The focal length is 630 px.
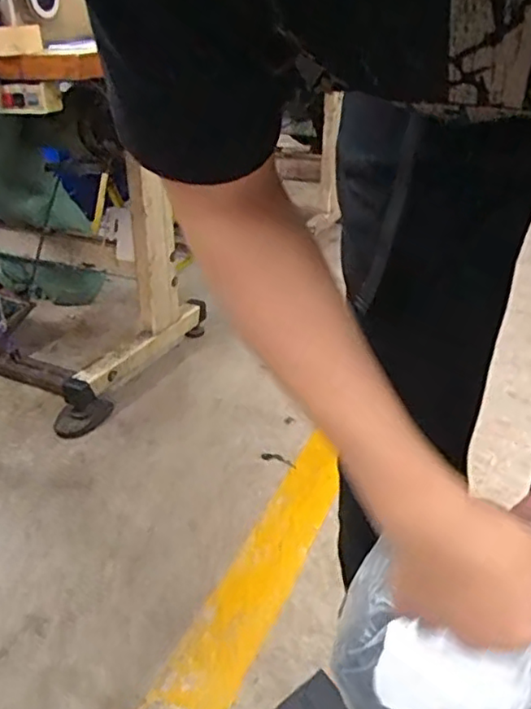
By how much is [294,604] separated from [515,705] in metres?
0.563

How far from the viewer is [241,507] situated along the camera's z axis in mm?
1123

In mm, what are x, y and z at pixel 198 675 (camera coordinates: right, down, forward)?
(-90, 426, 845)

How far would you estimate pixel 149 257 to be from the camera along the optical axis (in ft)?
4.646

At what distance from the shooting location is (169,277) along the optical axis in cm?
151.3

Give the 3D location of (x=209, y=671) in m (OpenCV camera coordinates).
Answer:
(-0.077, 0.423, 0.852)

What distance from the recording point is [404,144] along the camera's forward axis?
45.9 cm

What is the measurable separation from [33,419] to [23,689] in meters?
0.666

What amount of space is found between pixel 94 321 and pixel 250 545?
99.8 centimetres

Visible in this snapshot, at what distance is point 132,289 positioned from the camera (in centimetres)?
196.0

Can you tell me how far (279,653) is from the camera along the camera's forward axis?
2.881 ft

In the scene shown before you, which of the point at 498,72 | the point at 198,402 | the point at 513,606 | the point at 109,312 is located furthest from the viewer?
the point at 109,312

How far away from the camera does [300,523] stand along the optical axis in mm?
1078

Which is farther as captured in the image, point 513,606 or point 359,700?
point 359,700

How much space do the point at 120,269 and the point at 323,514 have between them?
903 mm

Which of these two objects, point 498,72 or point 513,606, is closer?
point 498,72

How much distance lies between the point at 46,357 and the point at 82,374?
0.382 meters

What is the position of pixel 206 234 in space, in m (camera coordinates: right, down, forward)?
(-0.035, -0.071, 0.365)

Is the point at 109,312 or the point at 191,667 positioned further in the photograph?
the point at 109,312

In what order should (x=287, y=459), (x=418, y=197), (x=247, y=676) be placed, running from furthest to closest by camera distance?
(x=287, y=459), (x=247, y=676), (x=418, y=197)

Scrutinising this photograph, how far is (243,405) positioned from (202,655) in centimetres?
60.7

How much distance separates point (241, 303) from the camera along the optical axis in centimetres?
38.0

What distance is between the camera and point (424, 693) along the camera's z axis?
44.8cm
